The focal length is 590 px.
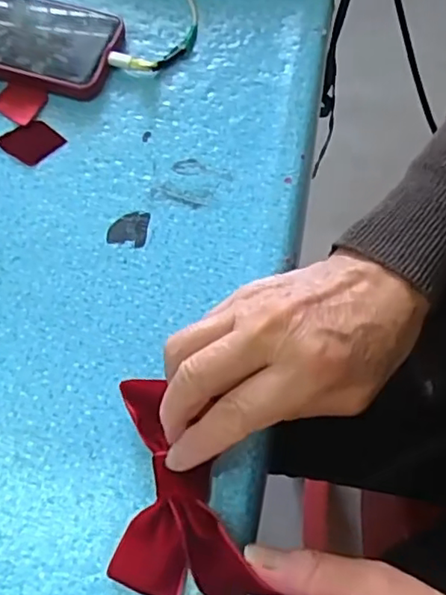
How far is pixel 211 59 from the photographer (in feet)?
1.448

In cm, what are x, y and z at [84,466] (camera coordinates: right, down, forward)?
(-7.6, 9.2, 32.3)

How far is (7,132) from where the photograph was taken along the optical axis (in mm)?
406

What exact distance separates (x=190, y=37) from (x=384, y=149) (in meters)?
0.884

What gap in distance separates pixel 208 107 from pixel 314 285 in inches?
7.50

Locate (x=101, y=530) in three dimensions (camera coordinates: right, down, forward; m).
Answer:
(-0.064, 0.122, 0.310)

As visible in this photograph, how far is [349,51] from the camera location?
1185mm

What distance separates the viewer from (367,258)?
1.009 feet

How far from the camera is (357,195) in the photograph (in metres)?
1.238

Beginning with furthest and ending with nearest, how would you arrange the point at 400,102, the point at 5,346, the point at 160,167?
the point at 400,102, the point at 160,167, the point at 5,346

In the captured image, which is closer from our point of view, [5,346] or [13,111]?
[5,346]

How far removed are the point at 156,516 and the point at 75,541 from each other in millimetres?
45

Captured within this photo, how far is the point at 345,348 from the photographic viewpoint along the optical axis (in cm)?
26.9

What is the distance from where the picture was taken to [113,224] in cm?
38.3

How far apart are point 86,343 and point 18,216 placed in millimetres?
100

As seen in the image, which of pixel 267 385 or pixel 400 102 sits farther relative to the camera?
pixel 400 102

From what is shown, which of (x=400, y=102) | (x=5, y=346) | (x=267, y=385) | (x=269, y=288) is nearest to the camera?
(x=267, y=385)

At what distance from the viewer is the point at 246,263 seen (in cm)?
37.5

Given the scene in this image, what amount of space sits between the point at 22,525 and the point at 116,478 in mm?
53

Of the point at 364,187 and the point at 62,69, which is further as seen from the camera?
the point at 364,187

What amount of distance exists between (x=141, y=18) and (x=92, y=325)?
257 mm

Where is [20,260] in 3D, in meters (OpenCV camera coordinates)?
(-0.128, -0.023, 0.371)

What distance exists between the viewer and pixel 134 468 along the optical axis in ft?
1.062
